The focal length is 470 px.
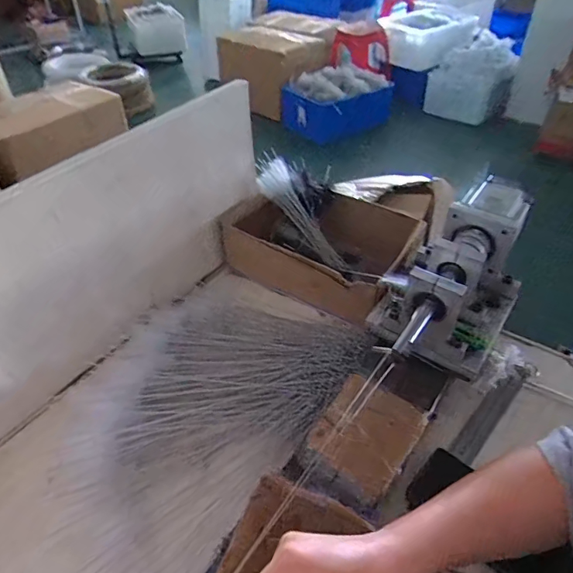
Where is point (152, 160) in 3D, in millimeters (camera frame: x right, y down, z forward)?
(-179, -167, 620)

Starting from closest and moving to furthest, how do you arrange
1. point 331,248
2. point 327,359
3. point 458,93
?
1. point 327,359
2. point 331,248
3. point 458,93

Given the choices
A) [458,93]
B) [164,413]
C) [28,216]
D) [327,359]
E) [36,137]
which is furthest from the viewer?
[458,93]

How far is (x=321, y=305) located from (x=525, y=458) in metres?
0.374

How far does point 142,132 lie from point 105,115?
1482mm

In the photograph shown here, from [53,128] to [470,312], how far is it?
1.747m

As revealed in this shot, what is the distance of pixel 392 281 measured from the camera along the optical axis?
609mm

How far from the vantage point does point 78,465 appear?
1.616 ft

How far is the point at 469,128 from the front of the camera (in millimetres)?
2644

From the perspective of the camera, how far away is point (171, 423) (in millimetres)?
541

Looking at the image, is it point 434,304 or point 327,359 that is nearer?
point 434,304

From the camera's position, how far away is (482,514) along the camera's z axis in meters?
0.336

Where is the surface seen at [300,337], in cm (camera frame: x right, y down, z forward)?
(1.9, 7.3, 65.8)

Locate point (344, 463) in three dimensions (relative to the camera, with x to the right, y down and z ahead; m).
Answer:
(0.061, 0.185, 0.488)

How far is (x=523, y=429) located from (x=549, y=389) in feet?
0.245

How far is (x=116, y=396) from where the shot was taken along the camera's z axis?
0.544 m

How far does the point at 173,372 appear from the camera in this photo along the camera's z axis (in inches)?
23.14

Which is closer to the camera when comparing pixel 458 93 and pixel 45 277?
pixel 45 277

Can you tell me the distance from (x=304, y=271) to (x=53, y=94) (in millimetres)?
1899

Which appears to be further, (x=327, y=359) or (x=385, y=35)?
(x=385, y=35)

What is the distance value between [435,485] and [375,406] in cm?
10.1

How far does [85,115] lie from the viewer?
1.815 metres

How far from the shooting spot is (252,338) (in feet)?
2.141
